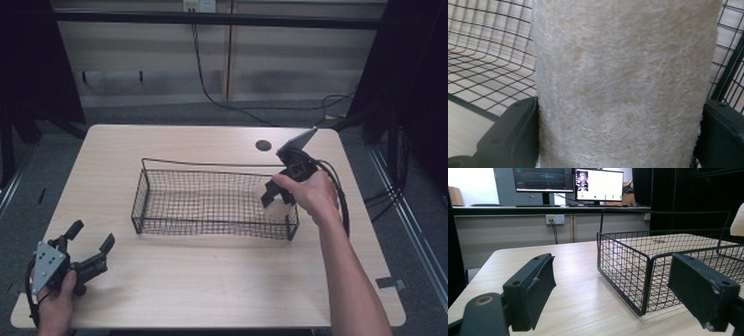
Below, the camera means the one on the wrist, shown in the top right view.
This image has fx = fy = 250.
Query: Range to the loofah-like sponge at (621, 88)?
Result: ~67 mm
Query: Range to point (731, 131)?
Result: ~75 mm
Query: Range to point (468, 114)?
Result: ~263 mm
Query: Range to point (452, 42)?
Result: ~255 mm
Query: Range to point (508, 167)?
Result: ~66 mm
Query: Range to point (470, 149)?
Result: ~270 mm
